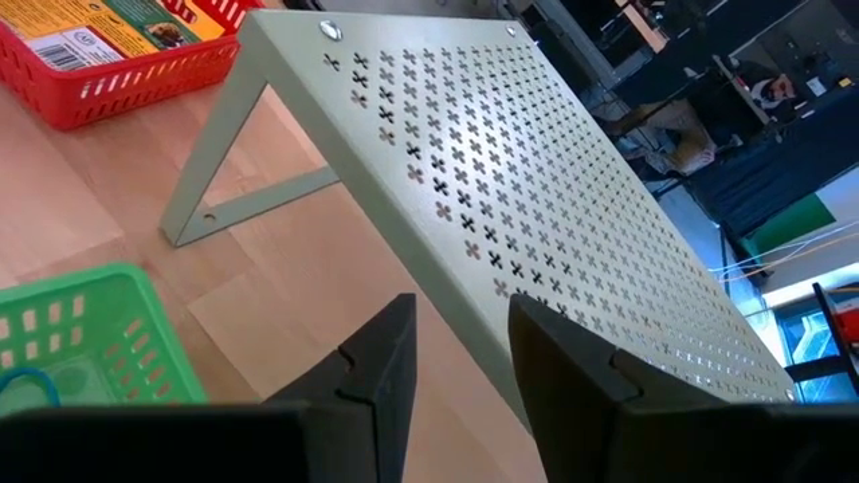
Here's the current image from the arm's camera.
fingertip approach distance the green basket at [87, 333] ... 6cm
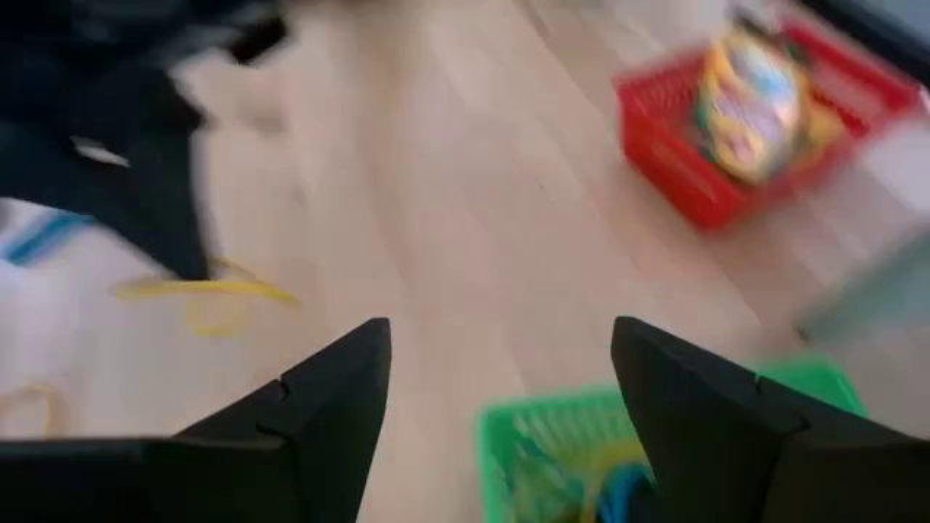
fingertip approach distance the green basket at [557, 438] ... 8cm
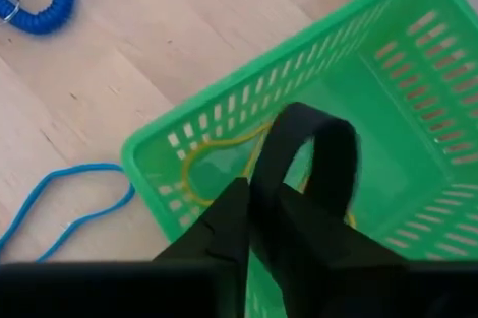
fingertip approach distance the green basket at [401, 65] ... 8cm
